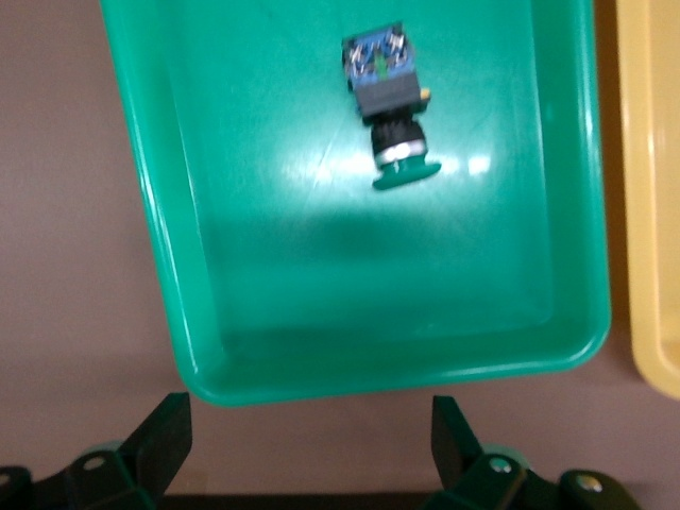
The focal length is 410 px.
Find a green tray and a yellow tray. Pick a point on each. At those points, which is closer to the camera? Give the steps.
Green tray: at (312, 284), depth ≈ 25.9 cm
Yellow tray: at (643, 71), depth ≈ 20.3 cm
Depths: 20.3 < 25.9
Closer to the camera: yellow tray
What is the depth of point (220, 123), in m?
0.249
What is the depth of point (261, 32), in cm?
24.0
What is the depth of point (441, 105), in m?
0.239
